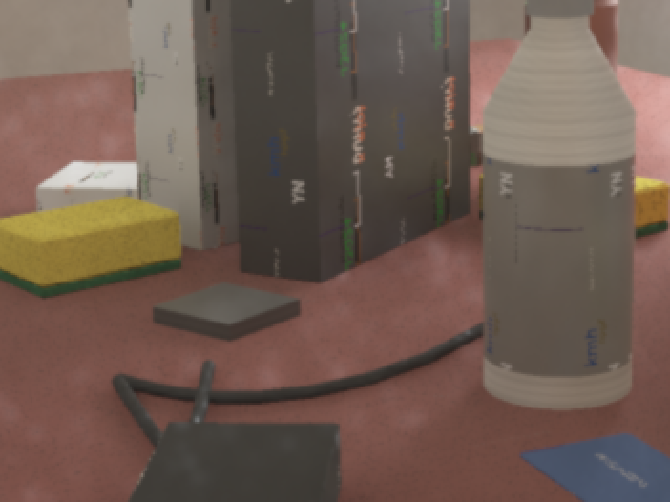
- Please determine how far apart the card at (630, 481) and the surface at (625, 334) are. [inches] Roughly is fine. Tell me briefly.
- Around 4 inches.
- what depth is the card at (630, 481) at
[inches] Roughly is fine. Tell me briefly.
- Maybe 26 inches.
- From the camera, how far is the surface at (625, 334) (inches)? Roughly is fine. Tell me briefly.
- 30 inches from the camera.
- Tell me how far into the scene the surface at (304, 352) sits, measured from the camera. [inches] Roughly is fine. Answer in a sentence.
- It's about 33 inches away.
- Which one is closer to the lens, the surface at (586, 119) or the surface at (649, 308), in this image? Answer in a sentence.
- The surface at (586, 119) is the nearer one.
